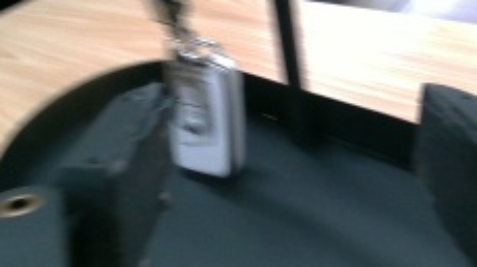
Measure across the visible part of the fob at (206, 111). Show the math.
True size ~ 7.2 cm
Endpoints: (202, 39), (210, 174)
Size in the image = sqrt((210 - 202)**2 + (174 - 39)**2) = 135 px
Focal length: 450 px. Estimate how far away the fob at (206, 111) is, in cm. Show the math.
Depth = focal length * true size / size in the image = 450 * 7.2 / 135 = 24.0 cm
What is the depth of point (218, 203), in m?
0.24
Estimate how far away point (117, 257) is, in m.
0.07
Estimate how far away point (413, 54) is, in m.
0.33
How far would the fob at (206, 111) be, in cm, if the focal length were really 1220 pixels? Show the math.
Depth = focal length * true size / size in the image = 1220 * 7.2 / 135 = 65.1 cm
